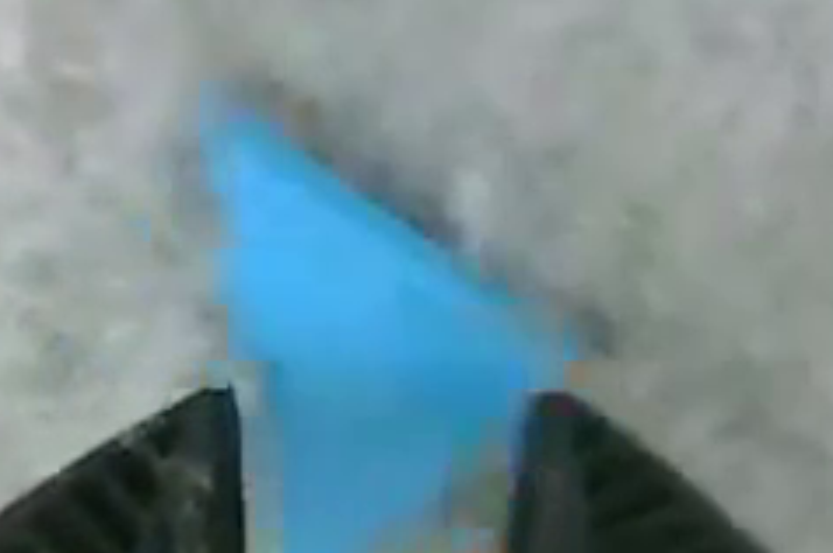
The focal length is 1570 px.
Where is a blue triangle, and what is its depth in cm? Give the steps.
Pixel: (351, 330)
Edge pixels: (233, 353), (534, 311)
Size in the image = √((534 − 233)² + (353 − 311)²) = 304 px
True size ≈ 2.5 cm
Depth = focal length × true size / size in the image = 1570 × 2.5 / 304 = 12.9 cm
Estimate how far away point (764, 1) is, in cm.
12.1
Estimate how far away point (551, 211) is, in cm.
12.8
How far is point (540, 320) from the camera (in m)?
0.13
